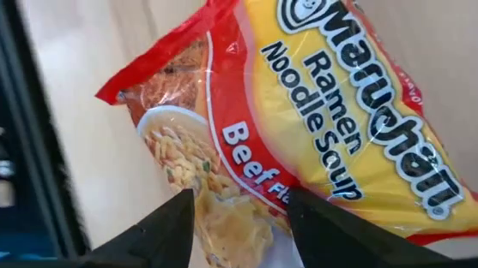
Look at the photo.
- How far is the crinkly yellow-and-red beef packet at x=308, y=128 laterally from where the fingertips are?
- Right 0.7 inches.
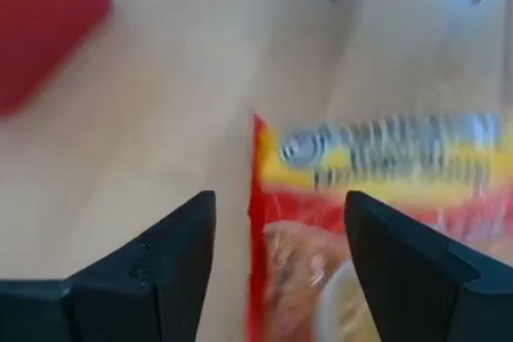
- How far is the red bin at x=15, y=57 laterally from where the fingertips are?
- Left 5.0 inches.
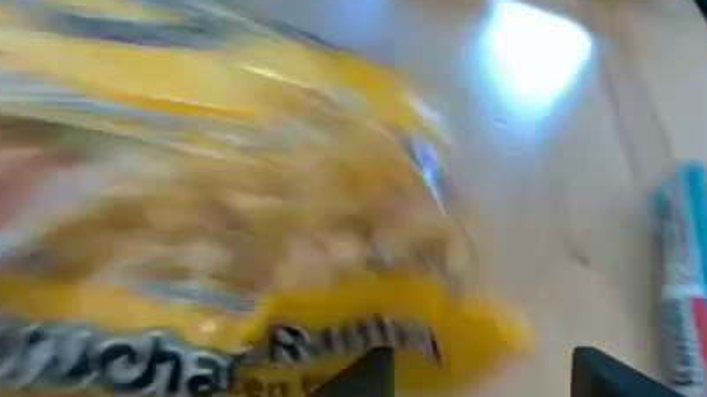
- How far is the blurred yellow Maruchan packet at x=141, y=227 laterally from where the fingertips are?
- Left 2.5 inches.
